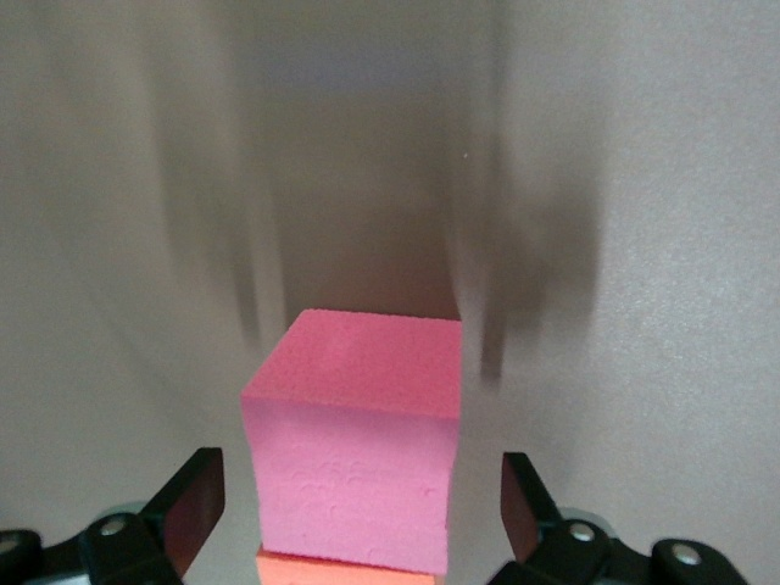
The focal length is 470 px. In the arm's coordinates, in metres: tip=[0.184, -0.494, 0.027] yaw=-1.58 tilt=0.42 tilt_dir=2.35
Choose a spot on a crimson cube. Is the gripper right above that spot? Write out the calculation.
Crimson cube: pixel (355, 432)
Spot straight below the gripper: (364, 476)
Error right in the image ≈ 0.008 m
Error up in the image ≈ 0.039 m
Image right, in the arm's axes = (cos(yaw), sin(yaw)) = (cos(-1.58), sin(-1.58)) = (-0.009, -1.000)
Image up, in the arm's axes = (-sin(yaw), cos(yaw)) = (1.000, -0.009)
Move = error right × image right + error up × image up = 0.008 × (-0.009, -1.000) + 0.039 × (1.000, -0.009) = (0.039, -0.008) m
New position = tip + move = (0.184, -0.494) + (0.039, -0.008) = (0.223, -0.502) m
Distance to move = √(0.039² + (-0.008)²) = 0.040 m
Lined up (within 0.02 m)? 0.040 ≥ 0.02, so no
